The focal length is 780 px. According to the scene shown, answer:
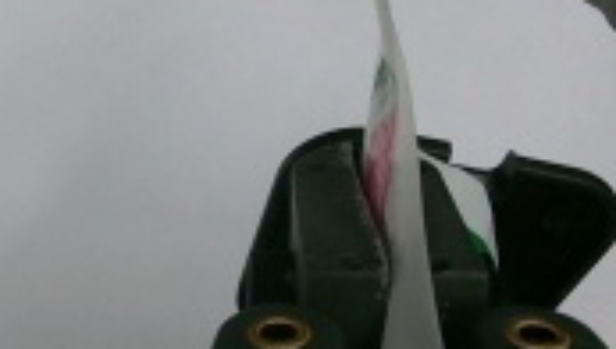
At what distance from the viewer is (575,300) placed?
12.91 inches

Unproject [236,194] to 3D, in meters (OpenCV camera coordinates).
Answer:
(-0.029, 0.008, 0.316)

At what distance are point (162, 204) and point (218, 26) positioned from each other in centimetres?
9.5

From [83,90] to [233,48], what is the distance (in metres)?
0.07

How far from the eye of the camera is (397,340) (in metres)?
0.08

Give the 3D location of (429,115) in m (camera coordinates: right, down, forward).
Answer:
(0.055, -0.027, 0.357)

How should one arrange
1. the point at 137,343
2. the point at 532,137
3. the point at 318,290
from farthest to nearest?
the point at 532,137 > the point at 137,343 > the point at 318,290

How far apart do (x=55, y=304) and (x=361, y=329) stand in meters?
0.22

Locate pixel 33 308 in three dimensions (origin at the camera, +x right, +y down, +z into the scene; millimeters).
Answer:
(-99, 48, 276)

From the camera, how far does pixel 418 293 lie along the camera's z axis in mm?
82

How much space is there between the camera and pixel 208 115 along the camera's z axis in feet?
1.09

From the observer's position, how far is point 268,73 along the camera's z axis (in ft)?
1.15

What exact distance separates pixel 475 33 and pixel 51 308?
23.9 centimetres

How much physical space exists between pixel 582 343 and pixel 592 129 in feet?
1.07

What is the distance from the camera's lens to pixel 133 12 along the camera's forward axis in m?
0.35

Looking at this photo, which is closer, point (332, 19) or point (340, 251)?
point (340, 251)

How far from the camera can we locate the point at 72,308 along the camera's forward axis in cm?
28.0

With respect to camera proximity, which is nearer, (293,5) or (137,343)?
(137,343)

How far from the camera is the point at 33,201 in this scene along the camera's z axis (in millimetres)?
295

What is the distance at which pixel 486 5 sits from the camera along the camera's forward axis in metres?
0.40

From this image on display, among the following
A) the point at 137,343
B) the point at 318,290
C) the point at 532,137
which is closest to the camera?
the point at 318,290

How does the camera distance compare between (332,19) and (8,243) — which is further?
(332,19)

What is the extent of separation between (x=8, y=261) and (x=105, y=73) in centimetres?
9.2
